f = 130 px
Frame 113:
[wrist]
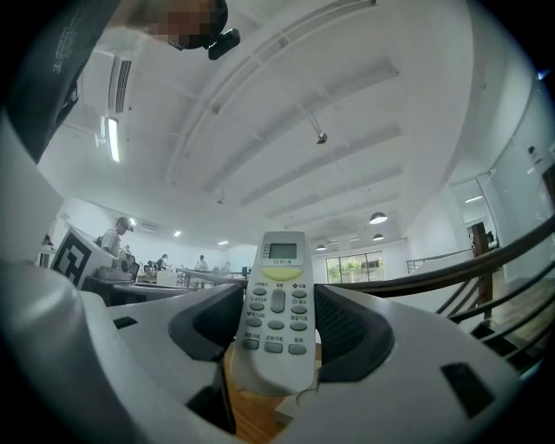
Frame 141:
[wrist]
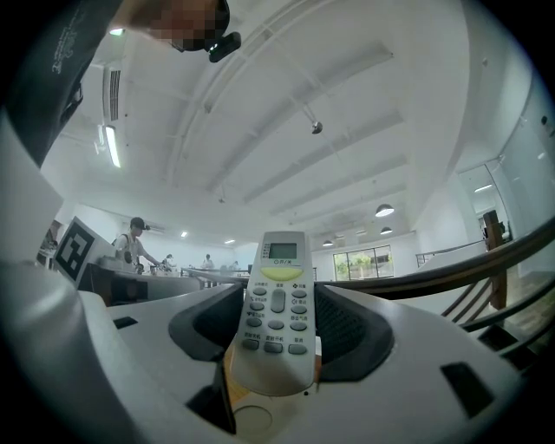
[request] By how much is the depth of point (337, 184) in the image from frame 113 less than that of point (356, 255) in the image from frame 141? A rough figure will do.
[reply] 6 ft
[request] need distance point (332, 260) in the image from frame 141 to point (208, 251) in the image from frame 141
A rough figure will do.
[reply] approx. 21 ft
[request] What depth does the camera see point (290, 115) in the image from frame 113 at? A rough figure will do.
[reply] approx. 7 ft
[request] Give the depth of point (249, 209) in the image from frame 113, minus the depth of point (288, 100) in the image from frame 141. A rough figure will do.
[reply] 13 ft
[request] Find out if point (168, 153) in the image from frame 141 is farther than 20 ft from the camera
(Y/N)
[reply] N
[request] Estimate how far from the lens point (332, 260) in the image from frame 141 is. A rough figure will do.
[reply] approx. 22 ft
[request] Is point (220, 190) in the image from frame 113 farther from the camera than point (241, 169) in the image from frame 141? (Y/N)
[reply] Y
